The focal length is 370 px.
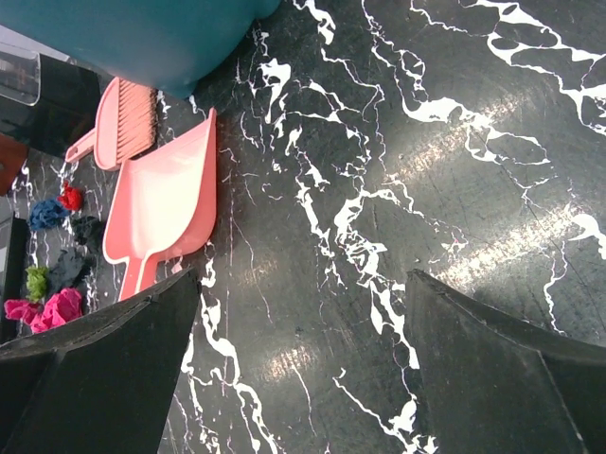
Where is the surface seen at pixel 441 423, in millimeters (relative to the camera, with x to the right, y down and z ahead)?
(41, 57, 110)

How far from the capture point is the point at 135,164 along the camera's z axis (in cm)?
39.4

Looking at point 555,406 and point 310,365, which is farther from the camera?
point 310,365

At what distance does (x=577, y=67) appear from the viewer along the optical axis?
0.180 m

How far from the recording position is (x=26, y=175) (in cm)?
59.6

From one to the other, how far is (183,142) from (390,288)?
24.7 cm

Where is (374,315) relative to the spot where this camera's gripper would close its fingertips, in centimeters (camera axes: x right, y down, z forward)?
(4.3, 3.0, 7.0)

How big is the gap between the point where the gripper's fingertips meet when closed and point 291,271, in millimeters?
110

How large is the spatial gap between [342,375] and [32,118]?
1.560 ft

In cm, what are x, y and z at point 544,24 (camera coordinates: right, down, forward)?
(12.6, -10.8, 19.1)

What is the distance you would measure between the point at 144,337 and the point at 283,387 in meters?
0.168

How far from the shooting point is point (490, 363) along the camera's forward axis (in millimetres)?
82

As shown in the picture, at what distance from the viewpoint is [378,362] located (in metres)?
0.213

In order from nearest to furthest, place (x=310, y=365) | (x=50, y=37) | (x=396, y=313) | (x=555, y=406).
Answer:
(x=555, y=406)
(x=396, y=313)
(x=310, y=365)
(x=50, y=37)

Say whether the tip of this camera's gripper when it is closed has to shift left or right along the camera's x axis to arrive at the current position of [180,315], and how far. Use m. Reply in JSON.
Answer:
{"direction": "left", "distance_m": 0.042}

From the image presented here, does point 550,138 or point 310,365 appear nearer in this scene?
point 550,138

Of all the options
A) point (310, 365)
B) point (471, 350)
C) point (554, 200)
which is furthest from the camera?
point (310, 365)

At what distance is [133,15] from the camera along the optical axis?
250 millimetres

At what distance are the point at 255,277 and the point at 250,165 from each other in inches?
3.55

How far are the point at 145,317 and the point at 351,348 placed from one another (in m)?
0.150

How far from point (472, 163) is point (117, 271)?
1.154 feet

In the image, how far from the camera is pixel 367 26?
0.255 meters

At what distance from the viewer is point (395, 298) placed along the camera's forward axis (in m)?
0.214

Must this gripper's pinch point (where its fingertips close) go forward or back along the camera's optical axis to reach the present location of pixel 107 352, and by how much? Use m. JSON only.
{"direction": "back", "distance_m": 0.067}

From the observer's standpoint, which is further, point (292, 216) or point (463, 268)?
point (292, 216)

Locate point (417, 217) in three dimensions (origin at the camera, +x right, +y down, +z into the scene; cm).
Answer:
(6.5, -0.8, 21.4)

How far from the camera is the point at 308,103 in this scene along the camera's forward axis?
0.275 metres
